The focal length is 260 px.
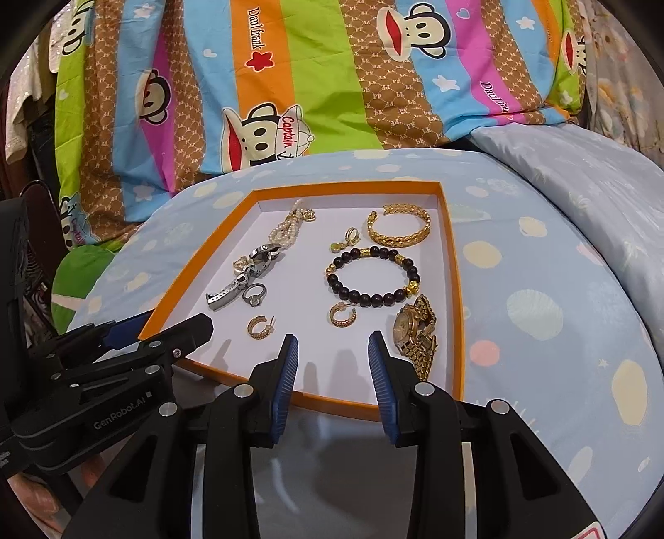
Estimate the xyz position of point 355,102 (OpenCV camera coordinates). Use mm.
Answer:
(46, -376, 452)

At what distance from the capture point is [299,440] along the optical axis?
11.5cm

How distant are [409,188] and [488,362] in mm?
177

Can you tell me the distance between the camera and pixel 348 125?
47.9 cm

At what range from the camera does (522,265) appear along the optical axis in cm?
17.1

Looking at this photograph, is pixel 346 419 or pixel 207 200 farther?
pixel 207 200

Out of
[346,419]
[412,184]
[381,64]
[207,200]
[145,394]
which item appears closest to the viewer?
[145,394]

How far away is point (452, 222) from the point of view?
0.23 m

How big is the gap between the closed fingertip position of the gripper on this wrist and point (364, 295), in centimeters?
5.3

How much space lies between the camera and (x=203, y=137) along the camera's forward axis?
1.662 feet

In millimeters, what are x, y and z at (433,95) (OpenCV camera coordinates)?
(220, -405, 426)

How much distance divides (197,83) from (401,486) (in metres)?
0.78

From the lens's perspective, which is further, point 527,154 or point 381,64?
point 381,64

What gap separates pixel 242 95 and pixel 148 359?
58.0 centimetres

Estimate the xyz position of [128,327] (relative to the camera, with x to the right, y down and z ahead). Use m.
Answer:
(-0.147, 0.034, 0.138)

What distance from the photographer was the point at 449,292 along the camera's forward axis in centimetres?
16.2

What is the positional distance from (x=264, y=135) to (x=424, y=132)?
1.081 ft

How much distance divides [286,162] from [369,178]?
0.623 ft

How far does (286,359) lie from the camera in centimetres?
9.6

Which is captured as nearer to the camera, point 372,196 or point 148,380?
point 148,380

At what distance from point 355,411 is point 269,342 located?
7.8 centimetres

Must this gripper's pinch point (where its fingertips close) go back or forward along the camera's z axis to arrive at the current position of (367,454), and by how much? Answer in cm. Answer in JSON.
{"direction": "back", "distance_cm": 2.5}

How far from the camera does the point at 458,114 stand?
0.39 metres

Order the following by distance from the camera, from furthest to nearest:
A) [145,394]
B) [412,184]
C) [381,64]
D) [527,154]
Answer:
[381,64]
[527,154]
[412,184]
[145,394]

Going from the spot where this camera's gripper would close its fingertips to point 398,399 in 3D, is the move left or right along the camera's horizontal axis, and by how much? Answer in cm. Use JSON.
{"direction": "right", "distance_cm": 1.9}

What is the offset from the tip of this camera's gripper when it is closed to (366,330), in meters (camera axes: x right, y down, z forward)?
(0.020, -0.005, 0.029)

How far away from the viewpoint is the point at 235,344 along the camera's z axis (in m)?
0.17
